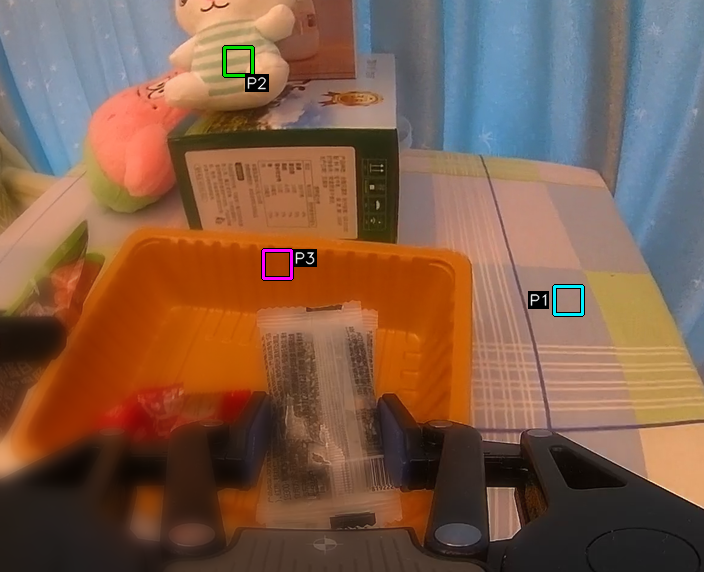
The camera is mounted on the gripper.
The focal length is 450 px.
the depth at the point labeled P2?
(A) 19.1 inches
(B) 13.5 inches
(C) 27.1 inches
B
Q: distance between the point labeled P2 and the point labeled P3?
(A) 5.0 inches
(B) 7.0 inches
B
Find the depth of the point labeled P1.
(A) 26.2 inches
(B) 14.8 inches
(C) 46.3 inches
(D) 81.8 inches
B
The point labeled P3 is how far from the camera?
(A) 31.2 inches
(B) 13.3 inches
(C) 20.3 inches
B
